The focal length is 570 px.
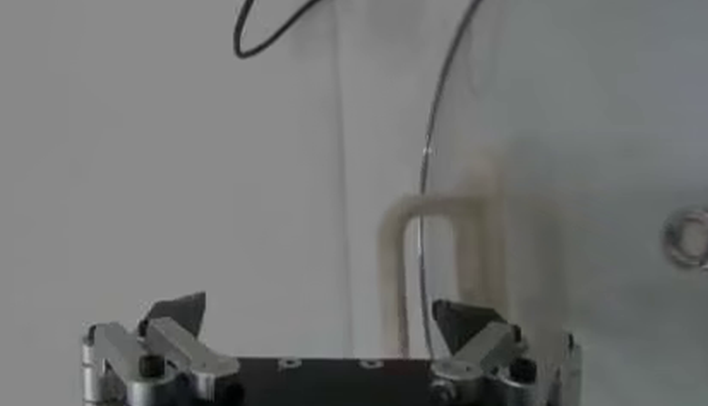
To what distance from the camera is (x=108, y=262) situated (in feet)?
1.871

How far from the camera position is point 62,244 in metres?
0.559

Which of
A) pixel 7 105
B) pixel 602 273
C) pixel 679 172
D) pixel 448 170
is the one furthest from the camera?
pixel 7 105

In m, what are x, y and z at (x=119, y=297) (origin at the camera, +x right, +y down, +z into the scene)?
(-0.247, 0.099, 0.573)

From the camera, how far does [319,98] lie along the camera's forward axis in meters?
0.622

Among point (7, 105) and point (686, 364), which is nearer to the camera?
point (686, 364)

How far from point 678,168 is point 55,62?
1.860 ft

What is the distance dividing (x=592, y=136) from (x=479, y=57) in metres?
0.091

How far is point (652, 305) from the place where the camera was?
193mm

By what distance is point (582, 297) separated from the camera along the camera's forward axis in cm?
22.8

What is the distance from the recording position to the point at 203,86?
0.593m

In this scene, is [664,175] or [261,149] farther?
[261,149]

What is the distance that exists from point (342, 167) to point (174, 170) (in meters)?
0.182

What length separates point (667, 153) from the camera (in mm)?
182

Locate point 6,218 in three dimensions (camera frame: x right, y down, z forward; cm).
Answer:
(-35.8, 1.7, 54.3)

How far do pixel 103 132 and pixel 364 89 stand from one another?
0.908 ft

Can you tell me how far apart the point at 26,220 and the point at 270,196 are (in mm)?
254

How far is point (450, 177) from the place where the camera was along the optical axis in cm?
33.6

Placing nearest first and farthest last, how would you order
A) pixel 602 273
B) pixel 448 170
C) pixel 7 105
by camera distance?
pixel 602 273
pixel 448 170
pixel 7 105

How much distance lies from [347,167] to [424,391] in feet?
1.504

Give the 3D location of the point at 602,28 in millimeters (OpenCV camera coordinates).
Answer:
(85, -61, 202)

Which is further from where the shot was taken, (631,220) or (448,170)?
(448,170)

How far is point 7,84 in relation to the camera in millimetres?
536
